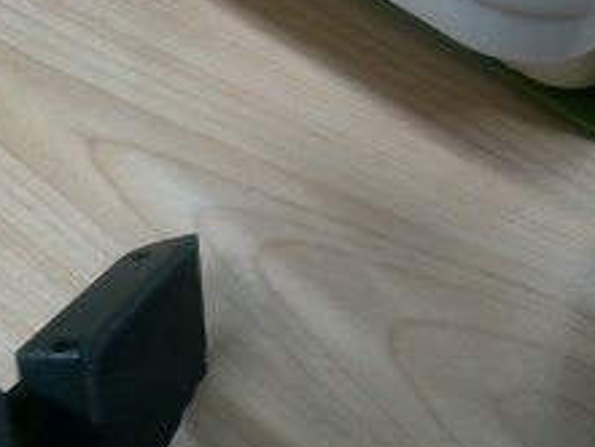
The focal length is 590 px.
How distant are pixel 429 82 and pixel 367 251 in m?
0.045

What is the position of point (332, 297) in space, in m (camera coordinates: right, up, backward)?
(0.007, -0.014, -0.110)

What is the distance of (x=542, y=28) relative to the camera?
8.1 cm

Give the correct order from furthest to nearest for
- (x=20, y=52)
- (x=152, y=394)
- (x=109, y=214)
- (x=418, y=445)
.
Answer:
1. (x=20, y=52)
2. (x=109, y=214)
3. (x=418, y=445)
4. (x=152, y=394)

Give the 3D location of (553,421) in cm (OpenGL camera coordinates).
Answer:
(4.4, -3.4, -9.6)

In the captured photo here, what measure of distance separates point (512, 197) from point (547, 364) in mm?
35

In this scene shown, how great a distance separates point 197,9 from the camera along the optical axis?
0.149 m

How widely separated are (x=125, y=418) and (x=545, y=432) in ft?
0.225

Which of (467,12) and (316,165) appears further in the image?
(316,165)

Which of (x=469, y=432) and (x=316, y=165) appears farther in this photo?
(x=316, y=165)

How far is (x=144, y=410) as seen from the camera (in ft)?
0.241

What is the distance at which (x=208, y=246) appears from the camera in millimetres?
118

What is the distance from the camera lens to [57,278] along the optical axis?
0.385ft

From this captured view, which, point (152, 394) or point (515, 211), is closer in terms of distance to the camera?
point (152, 394)

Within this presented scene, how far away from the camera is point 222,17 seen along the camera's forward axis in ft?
0.481

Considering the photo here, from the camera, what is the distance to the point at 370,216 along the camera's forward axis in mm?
118

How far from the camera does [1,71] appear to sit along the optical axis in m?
0.144

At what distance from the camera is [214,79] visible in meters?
0.137

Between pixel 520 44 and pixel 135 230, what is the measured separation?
7.9cm

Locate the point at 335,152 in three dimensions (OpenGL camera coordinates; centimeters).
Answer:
(0.8, 1.5, -12.5)

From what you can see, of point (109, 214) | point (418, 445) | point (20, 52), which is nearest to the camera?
point (418, 445)

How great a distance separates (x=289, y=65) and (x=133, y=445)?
0.306 ft

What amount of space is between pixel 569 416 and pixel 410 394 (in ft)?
0.091
